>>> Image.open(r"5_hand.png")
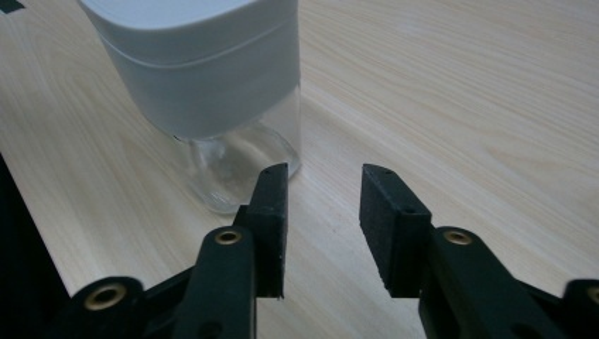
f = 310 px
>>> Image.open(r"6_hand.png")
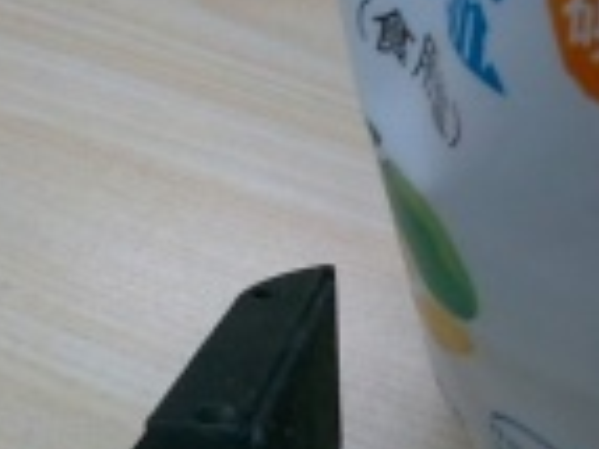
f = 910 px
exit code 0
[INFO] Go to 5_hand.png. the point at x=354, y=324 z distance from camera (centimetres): 14.5
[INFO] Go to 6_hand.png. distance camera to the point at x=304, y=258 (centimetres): 19.0
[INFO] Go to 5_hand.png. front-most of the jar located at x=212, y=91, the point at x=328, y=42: jar located at x=212, y=91
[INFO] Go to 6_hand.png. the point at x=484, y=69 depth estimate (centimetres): 5.7
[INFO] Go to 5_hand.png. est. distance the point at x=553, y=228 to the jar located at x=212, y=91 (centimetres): 19.6
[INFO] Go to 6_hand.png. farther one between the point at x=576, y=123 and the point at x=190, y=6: point at x=190, y=6
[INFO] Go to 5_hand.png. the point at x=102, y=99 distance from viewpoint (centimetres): 24.5
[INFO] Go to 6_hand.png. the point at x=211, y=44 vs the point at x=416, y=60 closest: point at x=416, y=60
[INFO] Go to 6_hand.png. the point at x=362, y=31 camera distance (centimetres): 7.1
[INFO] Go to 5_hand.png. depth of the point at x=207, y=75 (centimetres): 10.5
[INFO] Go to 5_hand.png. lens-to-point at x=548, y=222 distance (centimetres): 17.5
